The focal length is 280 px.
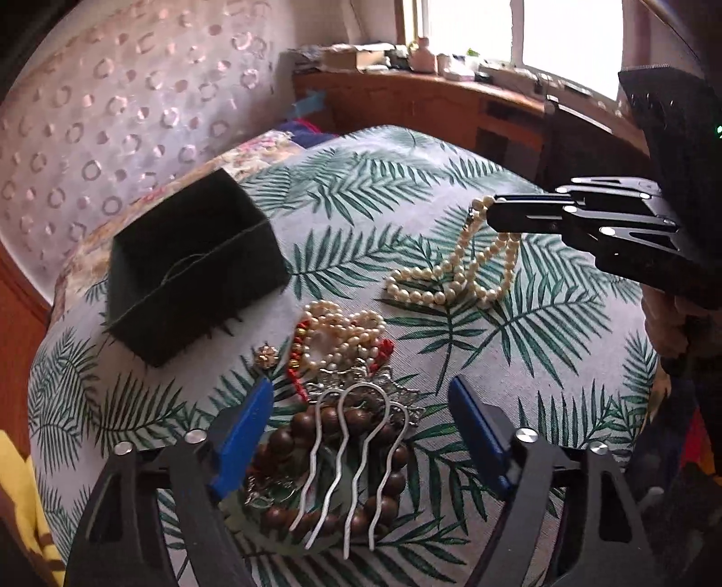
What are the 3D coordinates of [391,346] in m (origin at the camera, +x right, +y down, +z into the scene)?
(0.018, 0.022, 0.160)

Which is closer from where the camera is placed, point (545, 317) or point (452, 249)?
point (545, 317)

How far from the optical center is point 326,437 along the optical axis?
0.13 metres

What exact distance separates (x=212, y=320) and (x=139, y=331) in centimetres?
5.5

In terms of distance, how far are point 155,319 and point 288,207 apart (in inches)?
6.61

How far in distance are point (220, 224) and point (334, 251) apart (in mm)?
123

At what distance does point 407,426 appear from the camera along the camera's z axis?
13.1 cm

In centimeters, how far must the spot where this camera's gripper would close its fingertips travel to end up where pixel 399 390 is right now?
2.4

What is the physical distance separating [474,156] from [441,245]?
19.5 centimetres

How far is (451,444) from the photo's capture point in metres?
0.13

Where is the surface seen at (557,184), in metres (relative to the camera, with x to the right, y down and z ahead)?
(0.504, -0.314, 0.524)

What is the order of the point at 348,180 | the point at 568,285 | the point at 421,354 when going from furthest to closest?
1. the point at 348,180
2. the point at 568,285
3. the point at 421,354

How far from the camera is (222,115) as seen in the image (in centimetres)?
141.7

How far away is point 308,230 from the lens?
232mm

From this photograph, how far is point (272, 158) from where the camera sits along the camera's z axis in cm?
98.5

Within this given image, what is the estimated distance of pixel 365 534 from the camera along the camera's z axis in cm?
9.3

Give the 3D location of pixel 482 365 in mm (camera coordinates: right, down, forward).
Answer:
(73, 35, 154)

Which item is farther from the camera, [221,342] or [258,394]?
[221,342]

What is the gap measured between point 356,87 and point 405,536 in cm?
184.7

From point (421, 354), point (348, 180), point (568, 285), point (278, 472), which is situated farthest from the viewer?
point (348, 180)

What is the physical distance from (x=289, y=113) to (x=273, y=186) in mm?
1696

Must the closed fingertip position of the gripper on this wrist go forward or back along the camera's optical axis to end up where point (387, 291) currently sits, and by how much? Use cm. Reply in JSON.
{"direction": "forward", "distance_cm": 5.9}

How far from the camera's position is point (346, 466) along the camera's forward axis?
126 millimetres

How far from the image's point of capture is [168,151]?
1.33 metres

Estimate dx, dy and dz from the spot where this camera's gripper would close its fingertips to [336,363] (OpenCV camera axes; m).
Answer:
(-0.014, -0.003, 0.026)

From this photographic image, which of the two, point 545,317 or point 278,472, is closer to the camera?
point 278,472

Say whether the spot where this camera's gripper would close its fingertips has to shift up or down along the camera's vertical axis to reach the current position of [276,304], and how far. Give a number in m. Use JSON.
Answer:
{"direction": "up", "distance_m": 0.037}
